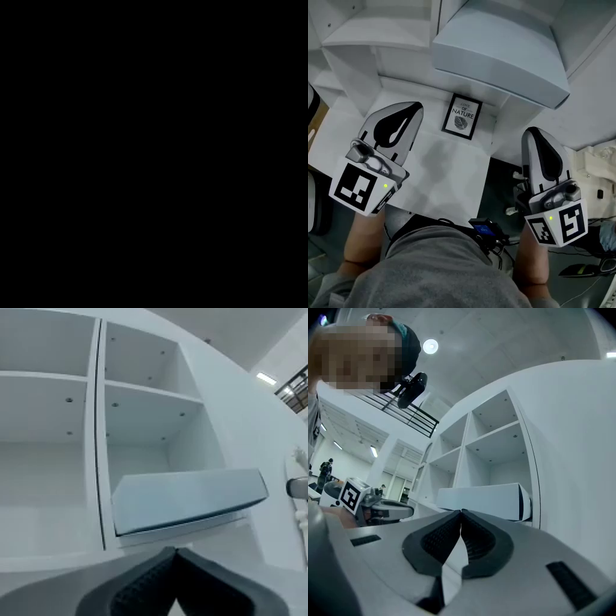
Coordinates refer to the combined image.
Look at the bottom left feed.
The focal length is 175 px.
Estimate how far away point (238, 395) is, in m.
1.192
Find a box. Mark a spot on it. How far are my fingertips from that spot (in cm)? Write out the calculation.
Where the fingertips would meet: at (187, 546), depth: about 11.0 cm
Box: at (183, 499), depth: about 21.6 cm
Ahead = object depth - fingertip depth = 21.6 - 11.0 = 10.6 cm
Right of the fingertips: about 0.1 cm
Down from the fingertips: about -1.2 cm
Distance = sqrt(ahead^2 + right^2 + down^2) = sqrt(10.6^2 + 0.1^2 + (-1.2)^2) = 10.7 cm
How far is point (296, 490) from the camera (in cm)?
19.0
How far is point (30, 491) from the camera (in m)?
0.366
